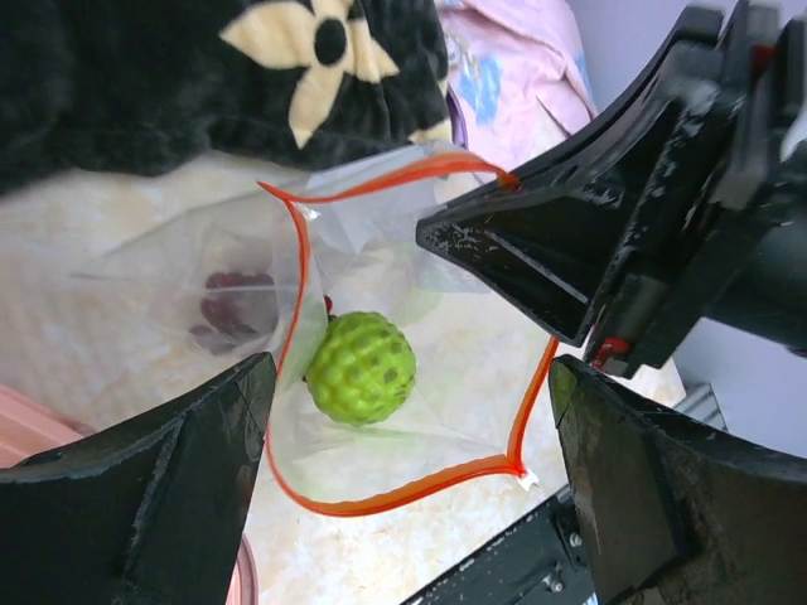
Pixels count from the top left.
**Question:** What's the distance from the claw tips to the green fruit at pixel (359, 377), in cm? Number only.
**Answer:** 16.8

